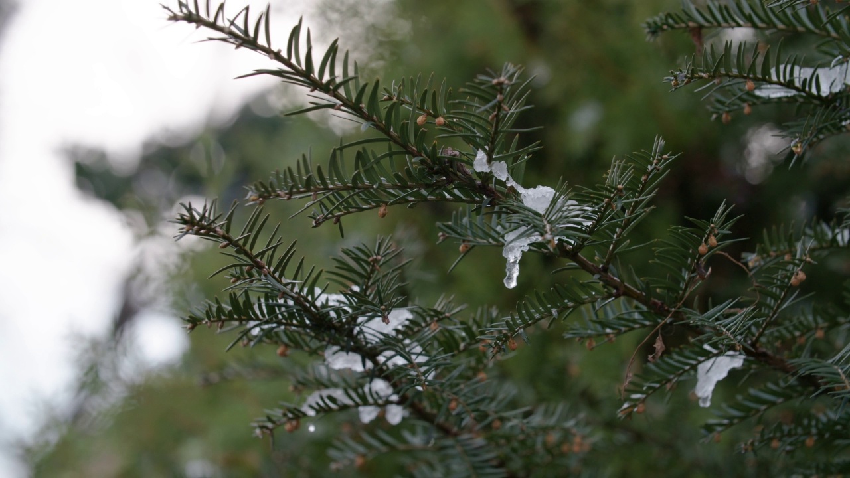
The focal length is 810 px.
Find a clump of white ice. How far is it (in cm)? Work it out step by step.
Location: (530, 200)
Opposite edges: (507, 163), (515, 286)
Apparent span = √((515 - 507)² + (286 - 163)²) = 123 px
True span ≈ 7.5 cm
Depth = focal length × true span / apparent span = 810 × 7.5 / 123 = 49.4 cm
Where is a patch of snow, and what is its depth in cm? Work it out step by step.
Location: (515, 253)
Opposite edges: (507, 287), (524, 226)
Apparent span = √((524 - 507)² + (287 - 226)²) = 63 px
True span ≈ 3.8 cm
Depth = focal length × true span / apparent span = 810 × 3.8 / 63 = 48.9 cm
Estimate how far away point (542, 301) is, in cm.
50.9
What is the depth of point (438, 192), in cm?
50.1
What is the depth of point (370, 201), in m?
0.50
